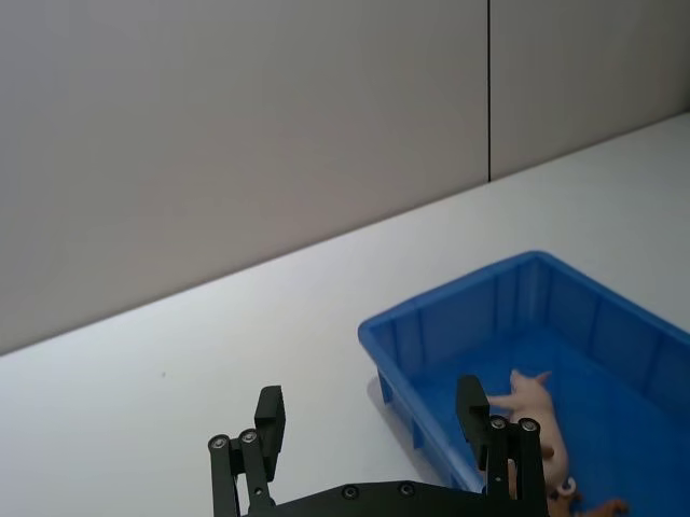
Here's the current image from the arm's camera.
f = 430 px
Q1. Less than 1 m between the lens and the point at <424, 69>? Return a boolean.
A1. true

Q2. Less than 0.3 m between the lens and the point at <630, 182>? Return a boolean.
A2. false

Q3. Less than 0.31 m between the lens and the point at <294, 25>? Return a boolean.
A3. false

